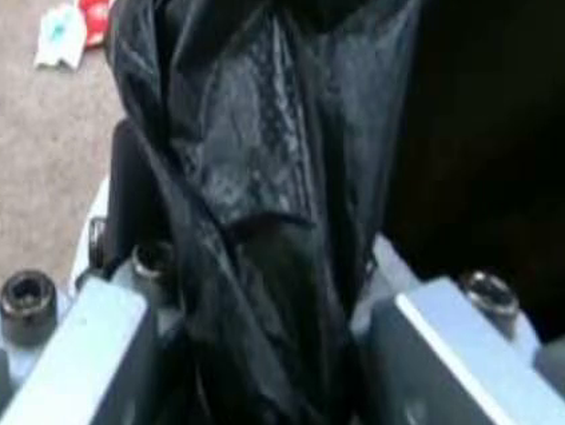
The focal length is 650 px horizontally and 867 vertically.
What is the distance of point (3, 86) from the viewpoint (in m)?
0.953

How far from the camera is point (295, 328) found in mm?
94

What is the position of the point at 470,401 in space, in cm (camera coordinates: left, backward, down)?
(-2.1, -8.2, 1.6)

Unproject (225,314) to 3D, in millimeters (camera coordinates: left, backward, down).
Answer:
(8, -94, 11)

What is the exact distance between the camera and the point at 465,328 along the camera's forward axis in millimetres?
90

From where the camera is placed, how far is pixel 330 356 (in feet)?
0.310

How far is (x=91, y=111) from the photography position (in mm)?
946

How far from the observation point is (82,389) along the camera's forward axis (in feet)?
0.252

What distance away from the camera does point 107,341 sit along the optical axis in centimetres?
8.4

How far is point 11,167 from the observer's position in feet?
2.758

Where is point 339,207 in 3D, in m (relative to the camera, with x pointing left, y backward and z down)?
(-0.008, -0.097, -0.001)

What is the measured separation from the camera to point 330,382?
0.095m
